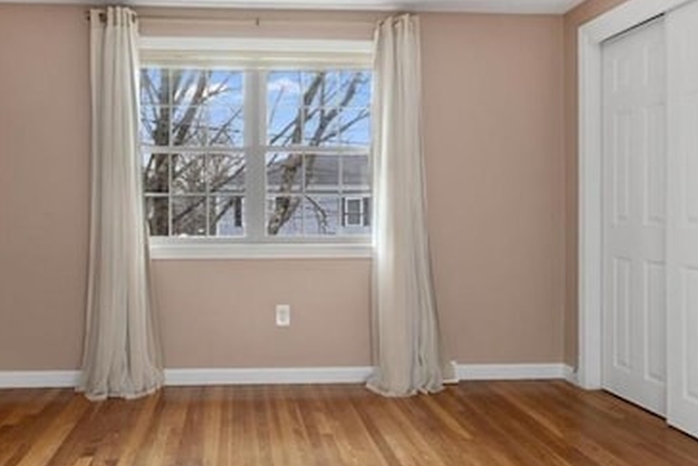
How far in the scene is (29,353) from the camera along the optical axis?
399 cm

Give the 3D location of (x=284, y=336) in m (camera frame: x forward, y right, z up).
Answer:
(4.30, -0.43, -0.68)

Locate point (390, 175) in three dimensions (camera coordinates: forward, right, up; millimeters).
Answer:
(4191, 247, 368)

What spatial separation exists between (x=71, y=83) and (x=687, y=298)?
3.68 meters

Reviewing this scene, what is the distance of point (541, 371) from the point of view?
180 inches

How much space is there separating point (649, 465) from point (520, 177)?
6.57 ft

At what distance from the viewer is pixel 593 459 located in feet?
10.3

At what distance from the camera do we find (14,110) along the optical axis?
391cm

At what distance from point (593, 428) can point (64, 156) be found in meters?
3.42

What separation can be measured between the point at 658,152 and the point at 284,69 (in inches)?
89.9

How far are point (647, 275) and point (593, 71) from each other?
130 centimetres

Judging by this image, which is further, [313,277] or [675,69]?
[313,277]

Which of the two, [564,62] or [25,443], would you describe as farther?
[564,62]

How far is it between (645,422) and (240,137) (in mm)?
2877

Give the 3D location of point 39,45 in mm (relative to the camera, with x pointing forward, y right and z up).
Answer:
(3914, -1967, 1193)

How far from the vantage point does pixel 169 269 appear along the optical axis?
4.15 meters

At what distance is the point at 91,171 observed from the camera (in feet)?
13.0

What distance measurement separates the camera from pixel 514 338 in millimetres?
4555

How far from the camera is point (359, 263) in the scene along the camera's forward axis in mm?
4379

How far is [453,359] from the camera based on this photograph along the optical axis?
14.7 feet

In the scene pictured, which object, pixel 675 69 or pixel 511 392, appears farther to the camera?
pixel 511 392
